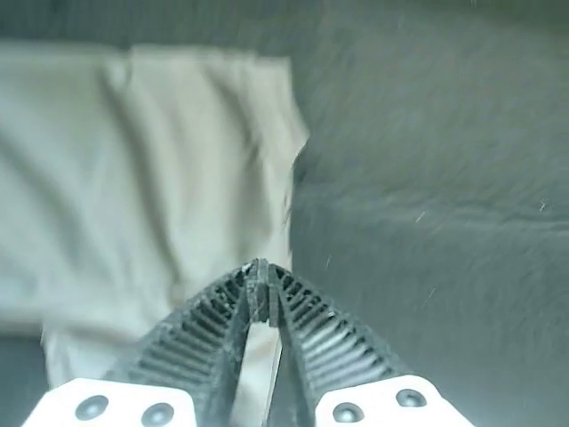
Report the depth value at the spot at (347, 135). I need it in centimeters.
~26.2 cm.
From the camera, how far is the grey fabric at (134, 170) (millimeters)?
~236 mm.
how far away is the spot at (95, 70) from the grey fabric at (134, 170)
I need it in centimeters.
~6.1 cm.
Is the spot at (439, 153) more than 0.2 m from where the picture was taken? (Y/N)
Y.
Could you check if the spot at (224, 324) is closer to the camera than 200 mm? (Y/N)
Y.
